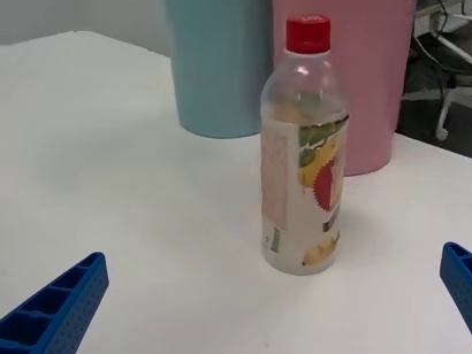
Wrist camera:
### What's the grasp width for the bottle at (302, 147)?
Just about 6.5 centimetres.

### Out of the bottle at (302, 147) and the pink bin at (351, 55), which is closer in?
The bottle, it seems.

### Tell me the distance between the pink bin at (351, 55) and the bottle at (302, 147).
That's roughly 15.8 centimetres.

